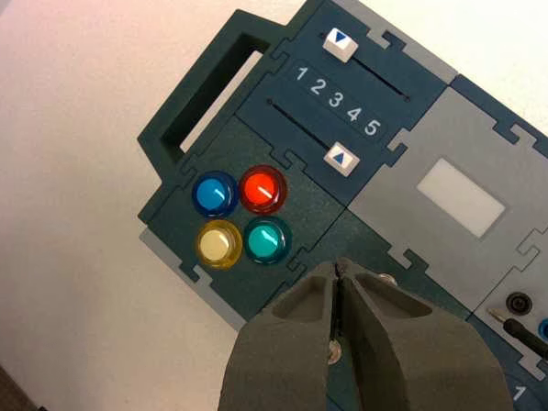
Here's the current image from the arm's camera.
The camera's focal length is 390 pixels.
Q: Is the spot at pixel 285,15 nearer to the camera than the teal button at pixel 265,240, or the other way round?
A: The teal button at pixel 265,240
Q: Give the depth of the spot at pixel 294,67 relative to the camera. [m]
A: ~0.261 m
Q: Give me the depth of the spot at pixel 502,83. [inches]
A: ~11.9 in
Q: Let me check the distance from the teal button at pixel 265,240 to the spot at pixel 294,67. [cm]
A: ~11.7 cm
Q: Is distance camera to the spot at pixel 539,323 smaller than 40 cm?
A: Yes
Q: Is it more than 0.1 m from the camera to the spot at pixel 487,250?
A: Yes
